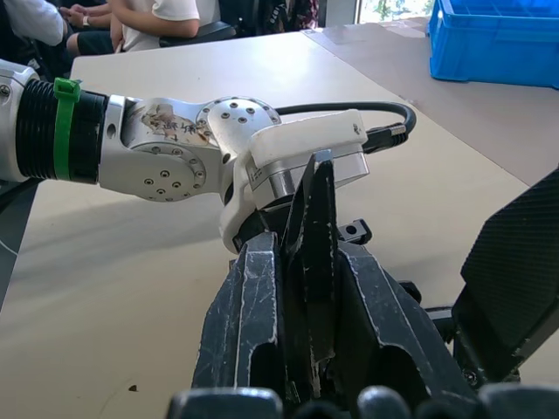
Q: Using depth, how far is pixel (386, 145) from pixel (348, 92)?
A: 293 millimetres
Q: Which sits in front relative to the camera, pixel (194, 113) or pixel (348, 92)?
A: pixel (194, 113)
Q: What's the depth of pixel (386, 145) in this frame?
A: 162 millimetres
Q: Distance of pixel (232, 205) from the lens?
A: 174 millimetres
